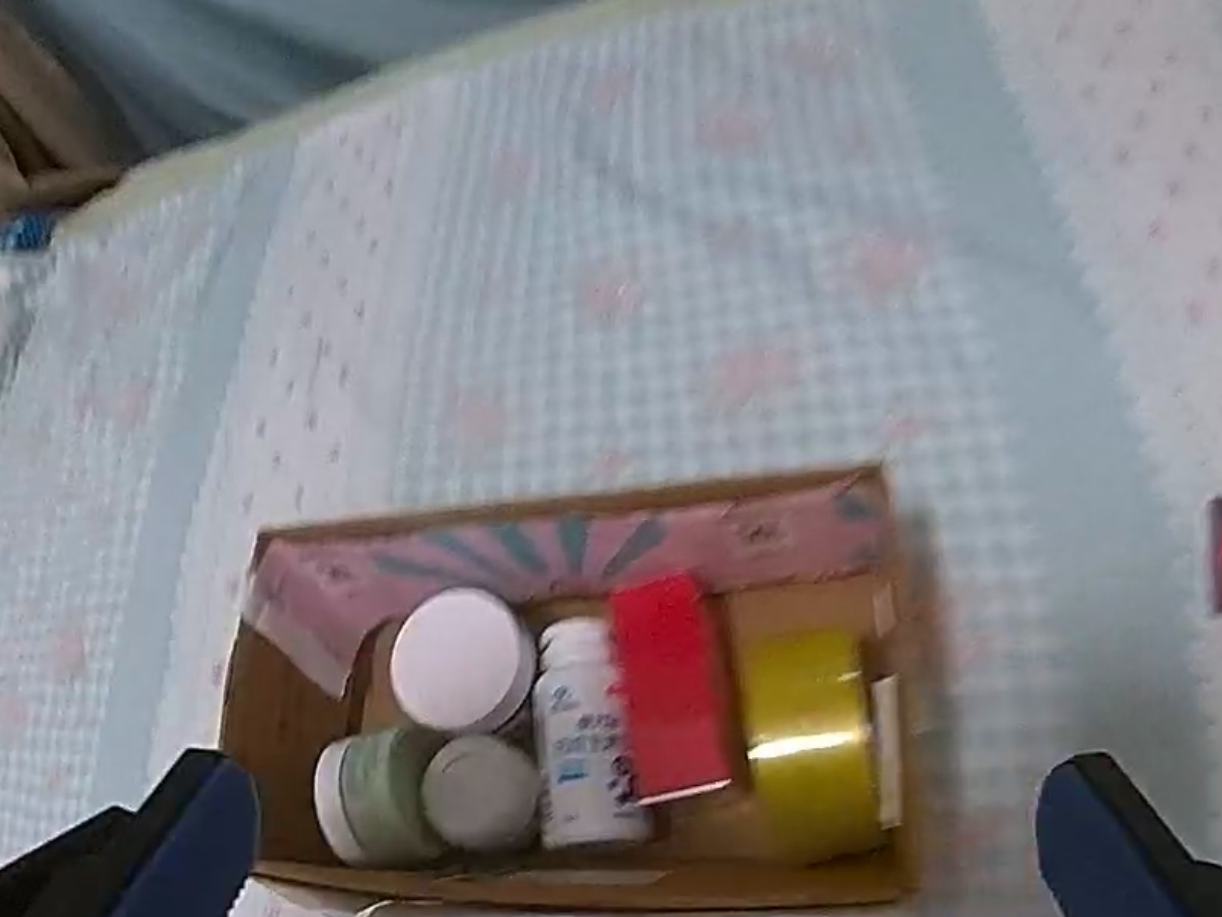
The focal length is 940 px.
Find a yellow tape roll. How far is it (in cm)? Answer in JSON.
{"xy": [801, 683], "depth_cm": 32.6}
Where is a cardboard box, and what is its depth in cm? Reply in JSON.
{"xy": [792, 552], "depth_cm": 40.4}
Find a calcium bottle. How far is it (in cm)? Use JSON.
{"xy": [581, 738], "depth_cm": 39.8}
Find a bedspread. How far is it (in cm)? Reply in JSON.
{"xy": [1096, 237], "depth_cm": 46.4}
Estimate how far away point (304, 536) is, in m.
0.448
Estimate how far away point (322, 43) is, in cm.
99.1
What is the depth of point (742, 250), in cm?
54.1
